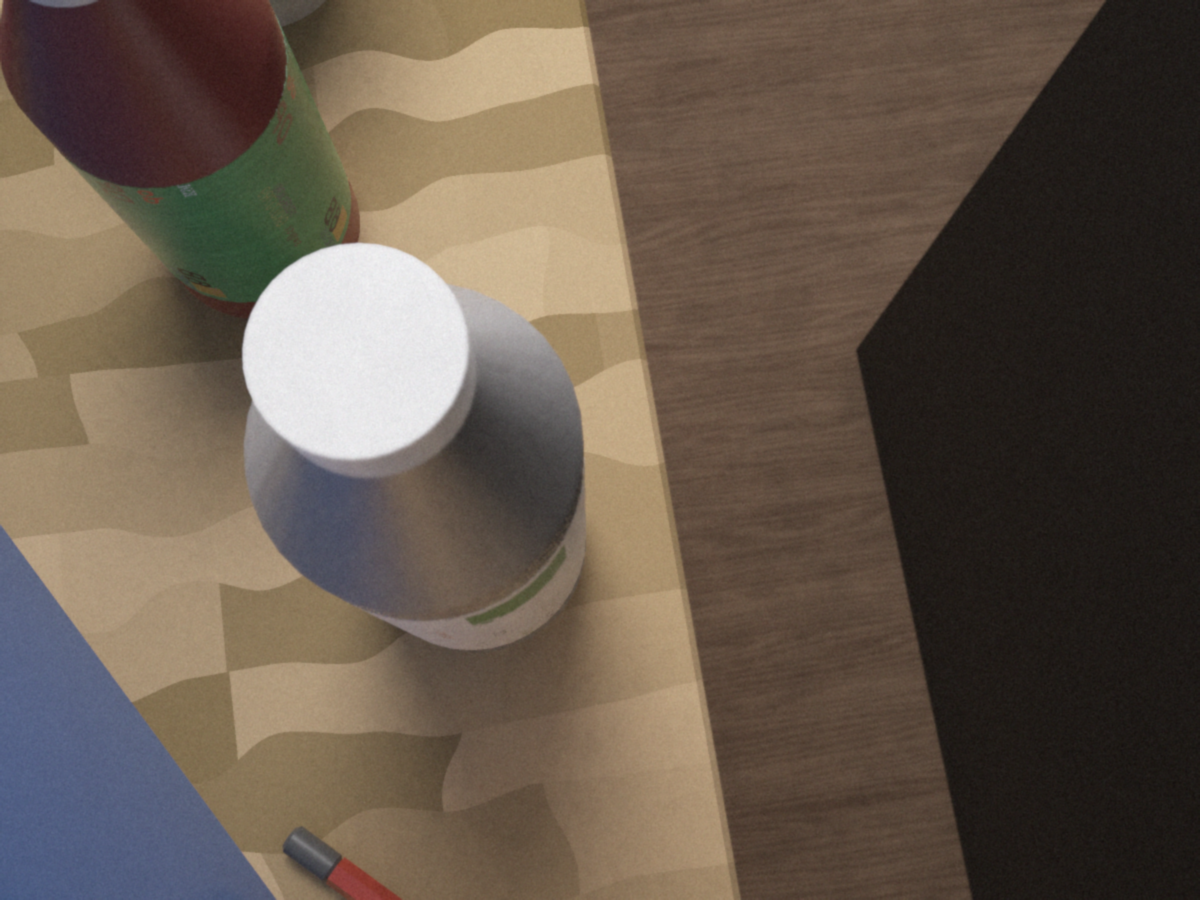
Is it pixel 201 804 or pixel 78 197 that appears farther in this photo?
pixel 78 197

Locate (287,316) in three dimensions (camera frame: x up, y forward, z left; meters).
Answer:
(0.018, 0.166, 0.042)

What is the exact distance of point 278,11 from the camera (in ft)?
1.22

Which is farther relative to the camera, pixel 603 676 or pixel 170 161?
pixel 603 676

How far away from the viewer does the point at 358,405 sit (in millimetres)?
164

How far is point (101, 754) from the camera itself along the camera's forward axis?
0.29 meters

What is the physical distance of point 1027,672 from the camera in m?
0.93

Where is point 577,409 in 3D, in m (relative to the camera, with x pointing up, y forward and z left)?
(0.007, 0.221, 0.004)

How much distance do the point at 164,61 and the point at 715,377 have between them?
105.4cm

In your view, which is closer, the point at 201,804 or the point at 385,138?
the point at 201,804

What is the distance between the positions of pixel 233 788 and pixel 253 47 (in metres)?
0.19

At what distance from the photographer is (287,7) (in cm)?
37.2

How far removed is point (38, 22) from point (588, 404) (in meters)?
0.17

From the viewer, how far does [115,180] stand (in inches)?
10.63

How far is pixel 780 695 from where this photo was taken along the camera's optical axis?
3.969ft

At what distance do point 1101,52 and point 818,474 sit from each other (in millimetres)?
632

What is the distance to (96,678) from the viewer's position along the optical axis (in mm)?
326

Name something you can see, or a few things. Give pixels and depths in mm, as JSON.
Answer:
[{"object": "bottle", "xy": [388, 407], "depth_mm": 164}]
